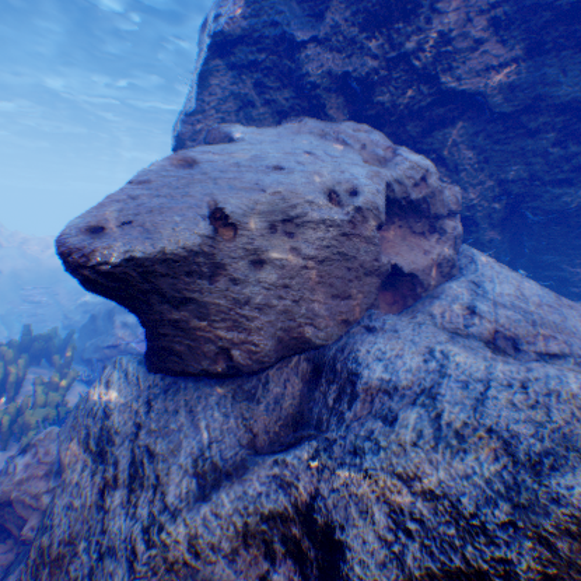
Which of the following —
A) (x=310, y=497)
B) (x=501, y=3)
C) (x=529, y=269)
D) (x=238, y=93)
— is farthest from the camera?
(x=529, y=269)

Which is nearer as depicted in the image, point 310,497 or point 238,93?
point 310,497

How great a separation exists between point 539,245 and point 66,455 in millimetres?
6100

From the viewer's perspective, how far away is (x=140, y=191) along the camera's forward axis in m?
3.05

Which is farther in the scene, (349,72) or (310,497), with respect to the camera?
(349,72)

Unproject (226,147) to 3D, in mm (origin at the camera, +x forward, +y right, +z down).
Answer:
(3781, -544, -1239)

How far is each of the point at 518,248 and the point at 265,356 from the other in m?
4.93

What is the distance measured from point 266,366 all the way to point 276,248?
0.85m

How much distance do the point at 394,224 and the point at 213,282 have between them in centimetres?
224

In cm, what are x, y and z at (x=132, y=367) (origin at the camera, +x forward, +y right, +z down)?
(348, -115, 54)

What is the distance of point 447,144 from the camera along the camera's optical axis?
5.40 metres

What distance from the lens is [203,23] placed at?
224 inches

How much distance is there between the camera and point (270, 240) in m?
3.27

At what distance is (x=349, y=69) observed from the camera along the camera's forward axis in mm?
4757

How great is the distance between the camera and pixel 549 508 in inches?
75.2

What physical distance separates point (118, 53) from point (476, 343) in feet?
71.9

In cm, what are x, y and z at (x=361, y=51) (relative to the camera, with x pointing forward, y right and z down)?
(462, 79, -264)

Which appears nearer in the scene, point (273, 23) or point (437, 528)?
point (437, 528)

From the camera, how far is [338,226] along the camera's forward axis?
3.46 metres

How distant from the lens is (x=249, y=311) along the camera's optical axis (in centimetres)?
318

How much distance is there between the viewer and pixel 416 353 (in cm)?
295

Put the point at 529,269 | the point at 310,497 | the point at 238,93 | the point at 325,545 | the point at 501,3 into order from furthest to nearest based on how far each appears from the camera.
the point at 529,269 → the point at 238,93 → the point at 501,3 → the point at 310,497 → the point at 325,545

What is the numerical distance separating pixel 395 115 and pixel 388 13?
1.11m
